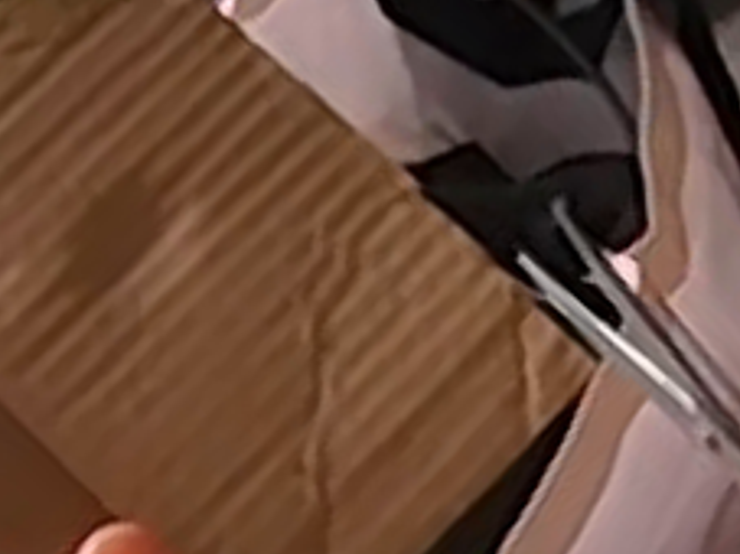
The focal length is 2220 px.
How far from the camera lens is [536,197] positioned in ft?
2.602

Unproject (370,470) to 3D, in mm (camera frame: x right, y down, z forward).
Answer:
(0, 28, 321)

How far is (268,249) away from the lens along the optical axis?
0.328 metres

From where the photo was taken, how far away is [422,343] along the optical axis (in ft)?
1.065

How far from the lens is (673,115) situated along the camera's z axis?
71.2 cm

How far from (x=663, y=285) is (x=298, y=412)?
36.4 cm

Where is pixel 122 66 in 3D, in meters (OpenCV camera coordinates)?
(-0.036, -0.031, 0.330)

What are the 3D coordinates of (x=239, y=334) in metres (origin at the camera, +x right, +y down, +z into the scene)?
(-0.019, 0.008, 0.326)

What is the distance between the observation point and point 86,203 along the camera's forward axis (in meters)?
0.327

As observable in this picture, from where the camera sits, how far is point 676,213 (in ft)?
2.252

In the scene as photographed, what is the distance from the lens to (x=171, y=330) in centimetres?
32.5

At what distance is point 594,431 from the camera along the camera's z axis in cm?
64.0

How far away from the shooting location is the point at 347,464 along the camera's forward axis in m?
0.322

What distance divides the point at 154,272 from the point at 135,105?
25mm
